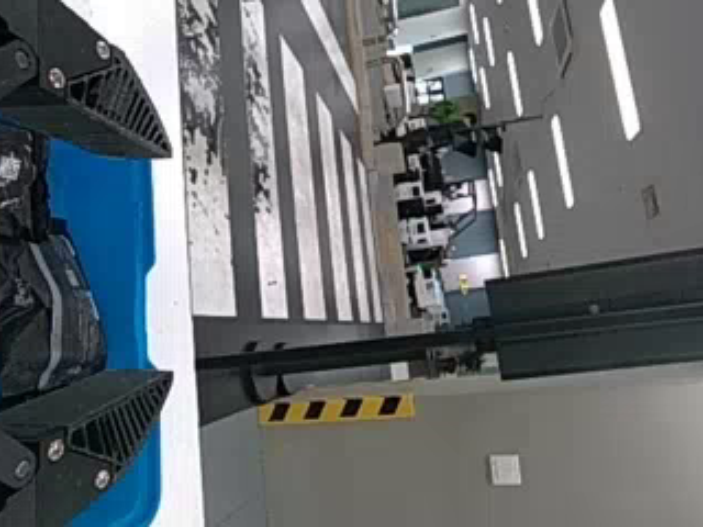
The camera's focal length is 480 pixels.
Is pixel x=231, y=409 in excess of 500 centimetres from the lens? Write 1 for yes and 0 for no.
0
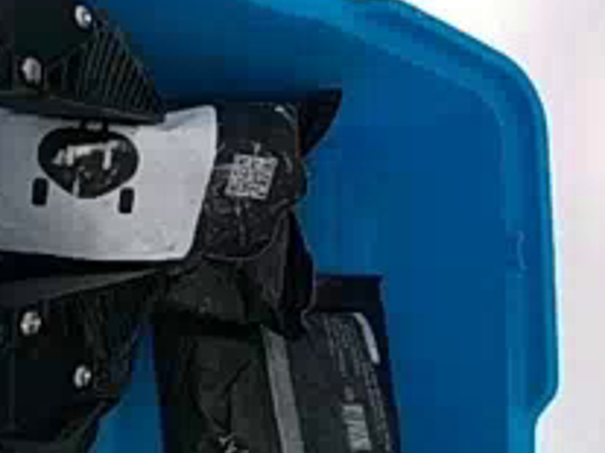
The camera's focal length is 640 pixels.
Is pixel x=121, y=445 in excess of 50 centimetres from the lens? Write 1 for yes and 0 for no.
0
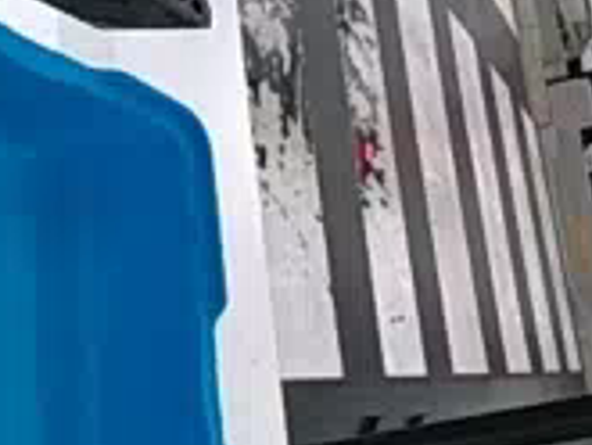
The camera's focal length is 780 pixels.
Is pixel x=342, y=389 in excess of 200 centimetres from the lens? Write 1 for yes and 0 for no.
1
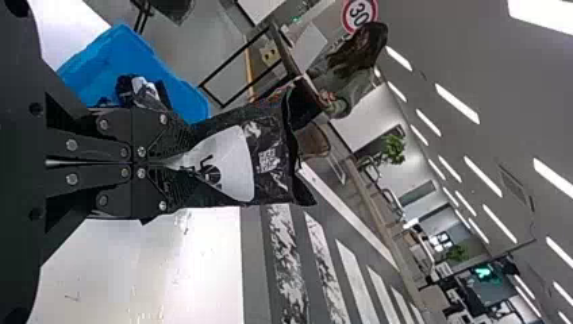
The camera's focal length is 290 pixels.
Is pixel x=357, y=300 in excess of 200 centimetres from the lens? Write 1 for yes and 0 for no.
1
